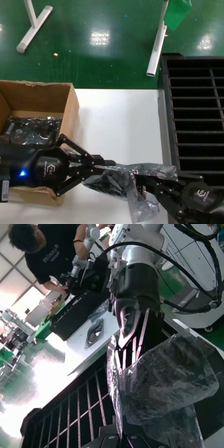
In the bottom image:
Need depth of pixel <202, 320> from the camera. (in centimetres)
161.3cm
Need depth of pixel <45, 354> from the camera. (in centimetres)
461.3cm
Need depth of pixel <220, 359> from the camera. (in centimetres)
36.4cm
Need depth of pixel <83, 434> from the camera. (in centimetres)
51.6cm
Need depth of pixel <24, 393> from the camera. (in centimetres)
383.7cm
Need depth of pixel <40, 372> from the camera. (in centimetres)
405.3cm
